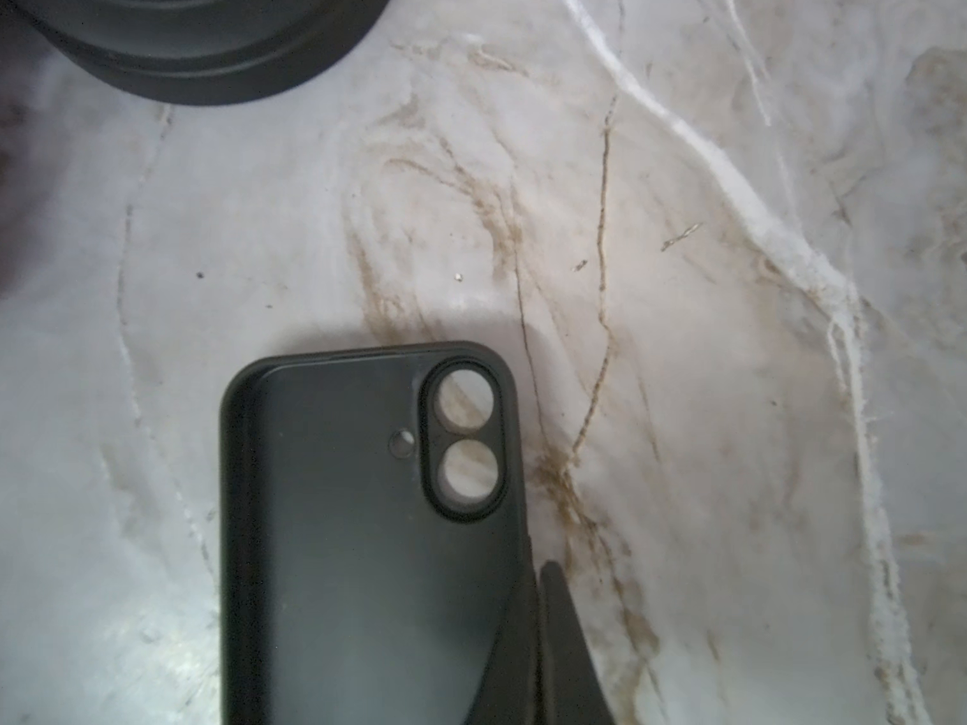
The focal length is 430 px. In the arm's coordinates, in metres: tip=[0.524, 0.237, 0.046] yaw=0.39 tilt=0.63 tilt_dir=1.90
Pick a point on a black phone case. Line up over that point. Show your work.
Black phone case: at (379, 606)
Going straight down, the gripper lands at: (532, 557)
Error right in the picture: about -0.039 m
Error up in the picture: about -0.011 m
Picture right, in the arm's axes = (cos(yaw), sin(yaw)) = (cos(0.39), sin(0.39)) = (0.925, 0.380)
Picture up, in the arm's axes = (-sin(yaw), cos(yaw)) = (-0.380, 0.925)
Move = error right * picture right + error up * picture up = -0.039 * (0.925, 0.380) + (-0.011) * (-0.380, 0.925) = (-0.032, -0.025) m
New position = tip + move = (0.524, 0.237) + (-0.032, -0.025) = (0.492, 0.212) m
Length of the move = sqrt((-0.032)^2 + (-0.025)^2) = 0.041 m
Lined up already (within 0.02 m)? 0.041 >= 0.02, so no
